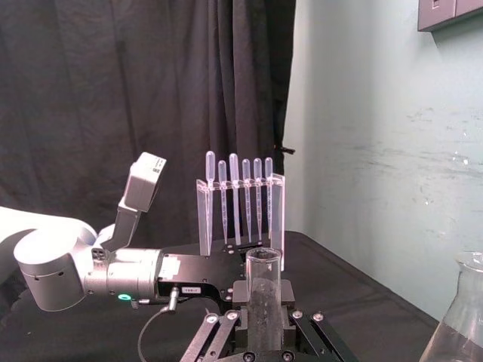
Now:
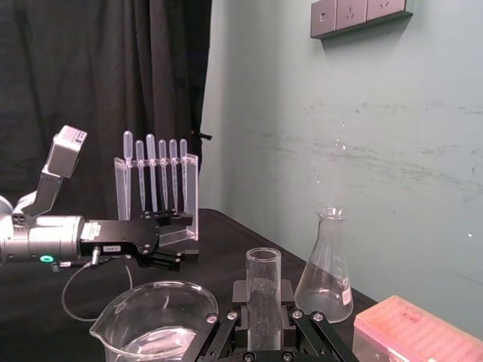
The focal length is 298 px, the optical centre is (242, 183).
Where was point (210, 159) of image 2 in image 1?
[292, 174]
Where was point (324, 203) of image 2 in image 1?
[436, 229]
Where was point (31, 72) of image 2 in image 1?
[126, 96]
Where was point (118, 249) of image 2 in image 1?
[198, 291]
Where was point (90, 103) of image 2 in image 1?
[175, 122]
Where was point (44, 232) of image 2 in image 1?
[123, 268]
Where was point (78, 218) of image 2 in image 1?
[157, 252]
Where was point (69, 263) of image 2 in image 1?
[148, 300]
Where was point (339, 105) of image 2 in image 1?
[459, 110]
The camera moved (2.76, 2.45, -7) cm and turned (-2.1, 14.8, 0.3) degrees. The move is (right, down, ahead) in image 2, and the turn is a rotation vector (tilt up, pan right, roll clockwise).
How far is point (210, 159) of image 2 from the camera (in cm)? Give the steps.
Same point in image 1: (292, 174)
Lens distortion: small
Corrected for the turn = (292, 174) rotated by (2.1, -14.8, -0.3) degrees = (214, 163)
Shift in x = 214 - 210 = 4 px, too small to triangulate
Depth by eye ~ 148.2 cm
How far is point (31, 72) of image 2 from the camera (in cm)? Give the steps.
Same point in image 1: (126, 96)
Lens distortion: small
Corrected for the turn = (126, 96) rotated by (2.1, -14.8, -0.3) degrees = (22, 70)
Shift in x = 22 - 31 = -9 px, too small to triangulate
Depth by eye ~ 100.0 cm
